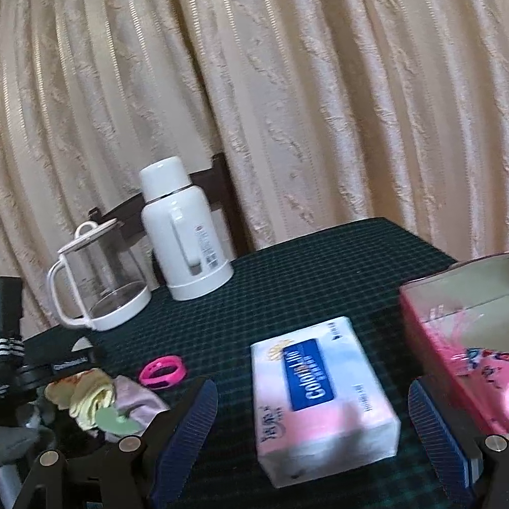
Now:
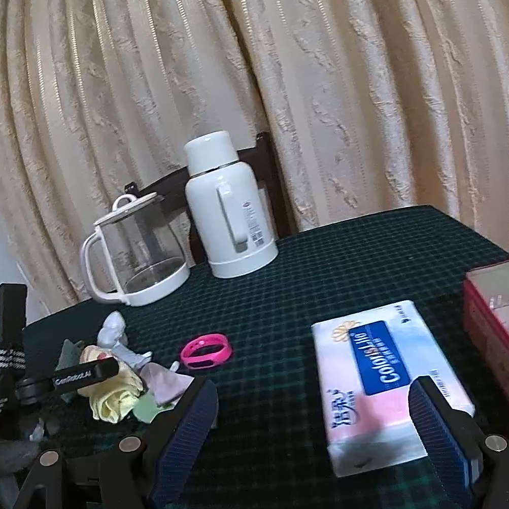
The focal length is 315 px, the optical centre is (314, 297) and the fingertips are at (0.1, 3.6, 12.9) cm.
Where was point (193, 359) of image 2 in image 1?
[151, 380]
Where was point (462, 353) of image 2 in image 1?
[400, 366]
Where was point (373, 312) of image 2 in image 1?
[307, 330]
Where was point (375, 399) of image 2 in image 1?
[300, 414]
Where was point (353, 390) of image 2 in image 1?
[281, 406]
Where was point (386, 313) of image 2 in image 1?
[319, 331]
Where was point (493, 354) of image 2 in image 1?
[428, 366]
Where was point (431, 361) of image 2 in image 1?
[357, 376]
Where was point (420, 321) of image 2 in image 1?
[352, 337]
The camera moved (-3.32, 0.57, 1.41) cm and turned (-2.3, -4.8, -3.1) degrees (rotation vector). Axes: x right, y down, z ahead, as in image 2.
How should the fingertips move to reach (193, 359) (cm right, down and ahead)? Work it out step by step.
In image 1: (151, 380)
Lens distortion: too large to triangulate
Depth by eye ≈ 32.4 cm
Right of the camera ≈ -13.4 cm
Down from the camera ≈ 6.8 cm
Offset = (right, down, depth) − fingertips = (-13.4, 6.8, 32.4) − (0.1, 3.6, 12.9) = (-13.5, 3.2, 19.5) cm
Between the fingers? no
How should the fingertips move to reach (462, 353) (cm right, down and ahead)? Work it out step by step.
In image 1: (400, 366)
Lens distortion: too large to triangulate
Depth by eye ≈ 25.7 cm
Right of the camera ≈ 13.3 cm
Down from the camera ≈ 5.1 cm
Offset = (right, down, depth) − fingertips = (13.3, 5.1, 25.7) − (0.1, 3.6, 12.9) = (13.2, 1.5, 12.8) cm
Between the fingers? no
